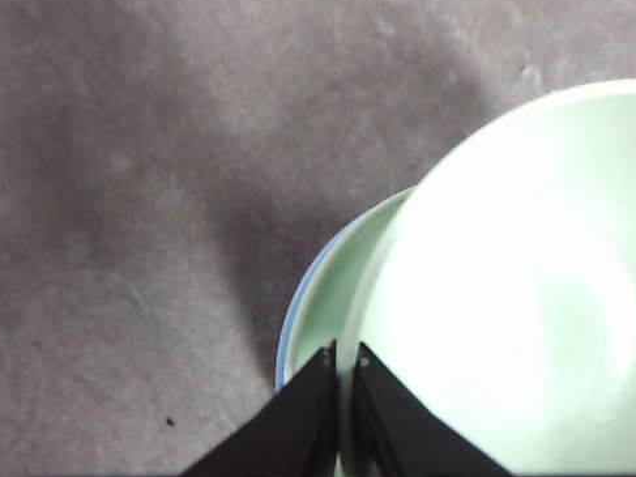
### What depth does the camera see the held bowl at pixel (x=556, y=307) at?
Options: 9 cm | 17 cm | 4 cm
17 cm

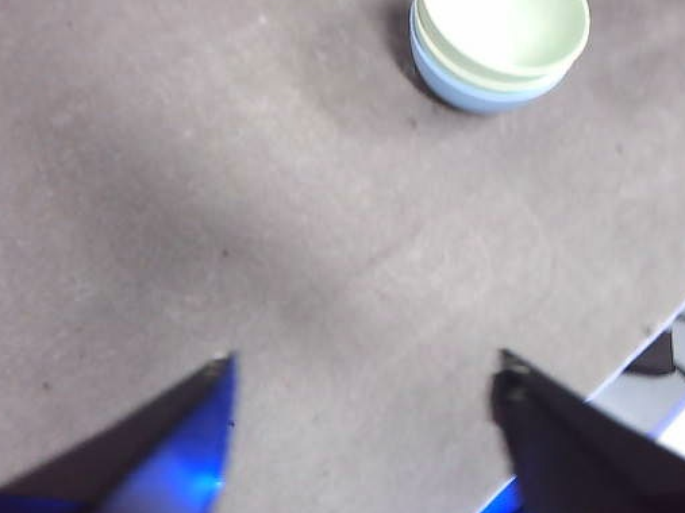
### What depth does the camera see the blue bowl at pixel (x=445, y=76) at?
Options: 82 cm | 140 cm | 48 cm
48 cm

